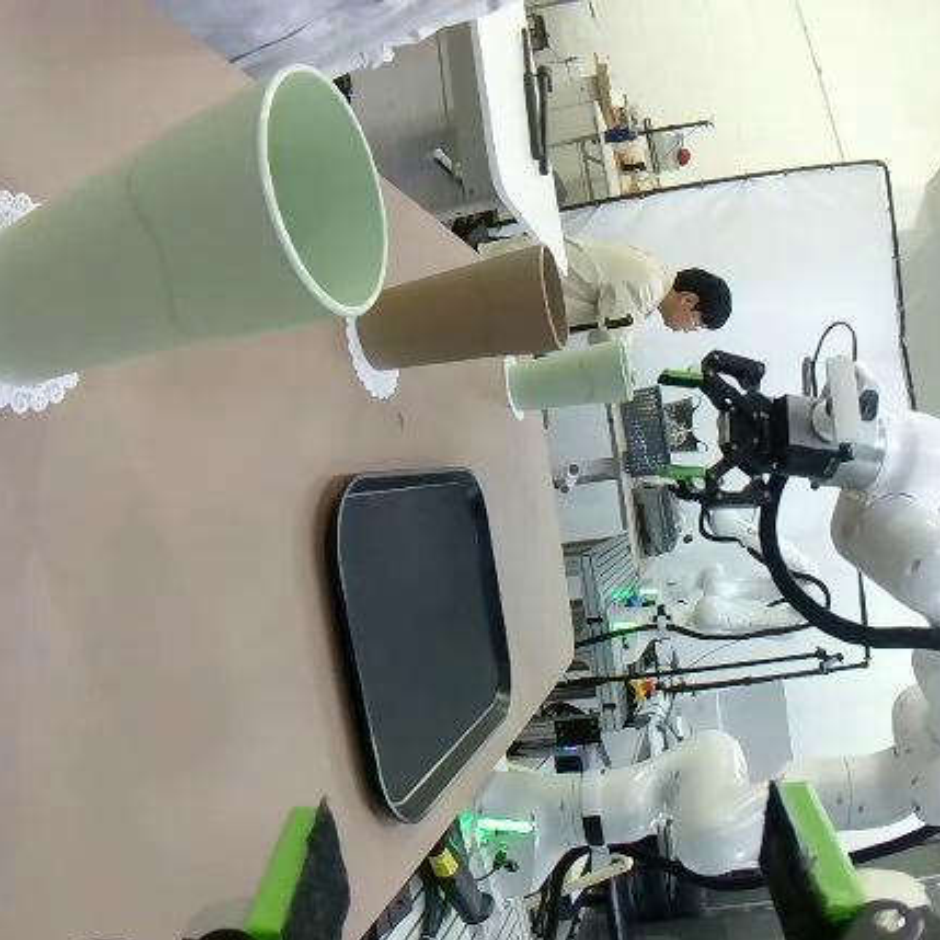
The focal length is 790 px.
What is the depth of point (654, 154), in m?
3.87
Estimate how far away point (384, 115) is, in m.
2.32
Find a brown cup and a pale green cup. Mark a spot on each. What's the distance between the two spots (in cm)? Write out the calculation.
Brown cup: pixel (491, 307), depth ≈ 59.5 cm
Pale green cup: pixel (242, 224), depth ≈ 19.8 cm
Gap in the image plane ≈ 9.8 cm
Depth gap = 59.5 − 19.8 = 39.7 cm
Straight-line distance = √(gap in the image plane² + depth gap²) = √(9.8² + 39.7²) = 40.9 cm
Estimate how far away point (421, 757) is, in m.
0.62
